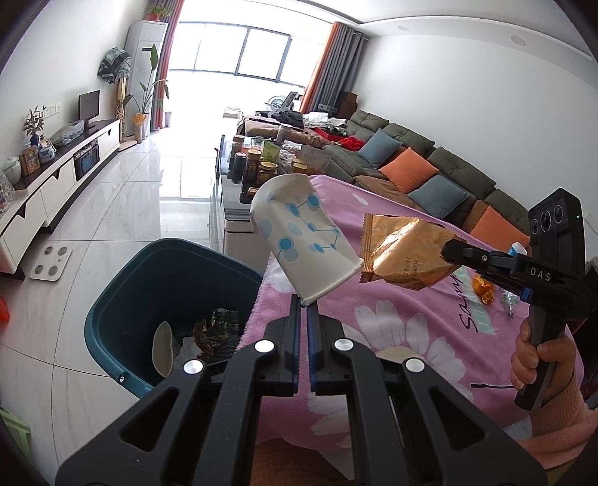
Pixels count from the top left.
nearer item, the teal bin at (123, 317) vs the tiled floor at (112, 209): the teal bin
measured distance the crumpled gold snack wrapper at (405, 256) to the teal bin at (123, 317): 29 cm
the crumpled gold snack wrapper at (405, 256)-the dented white paper cup at (302, 243) closer to camera: the dented white paper cup
Euclidean distance the tiled floor at (112, 209) to the spot at pixel (213, 112): 335 cm
more remote of the spot at pixel (378, 292) and the spot at pixel (348, 137): the spot at pixel (348, 137)
camera range to the spot at pixel (464, 251): 17 cm
range to the spot at pixel (398, 74): 210 cm
